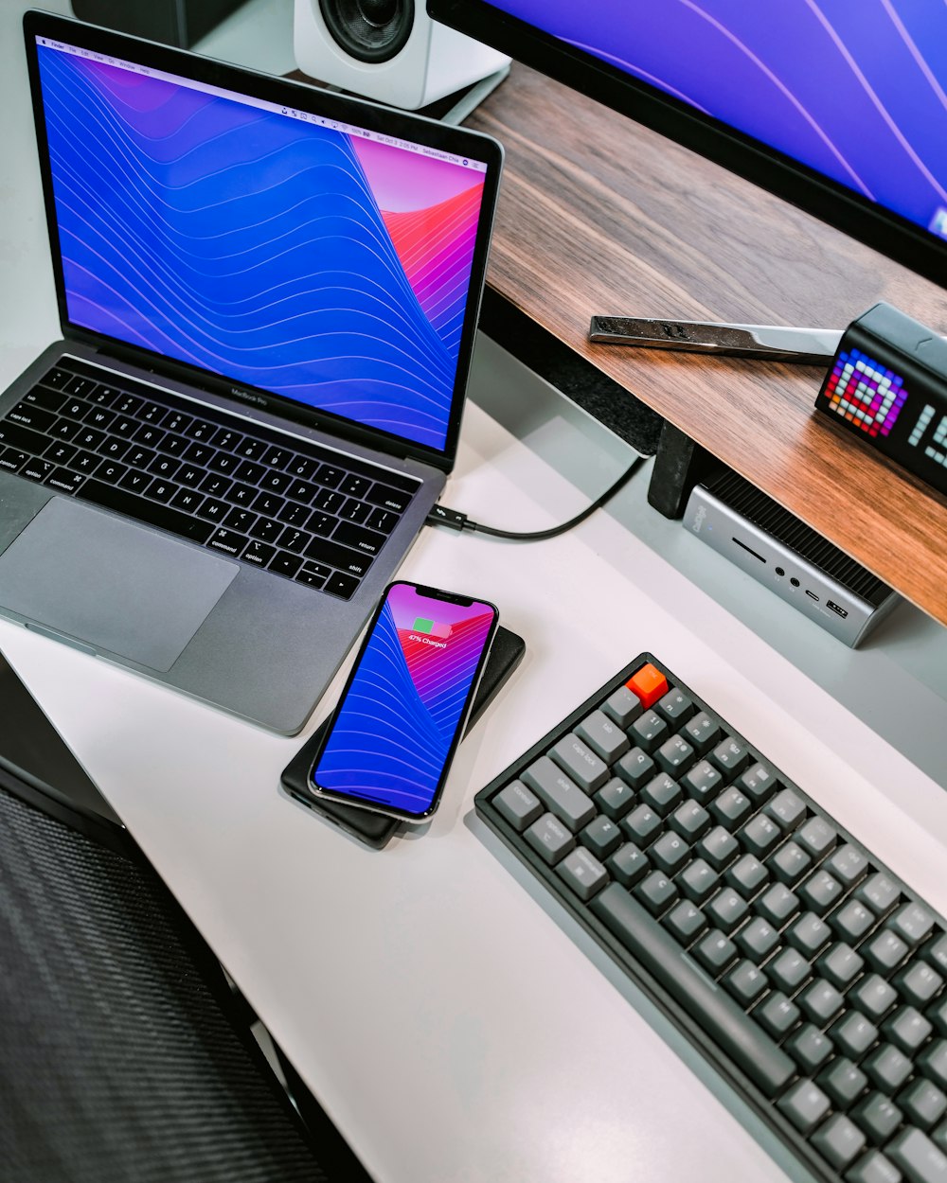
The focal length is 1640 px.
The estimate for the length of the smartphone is 128 mm.
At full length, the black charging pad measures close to 142 mm.
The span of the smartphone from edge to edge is 68 mm.
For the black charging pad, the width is 69 mm.
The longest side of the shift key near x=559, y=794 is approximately 43 mm.
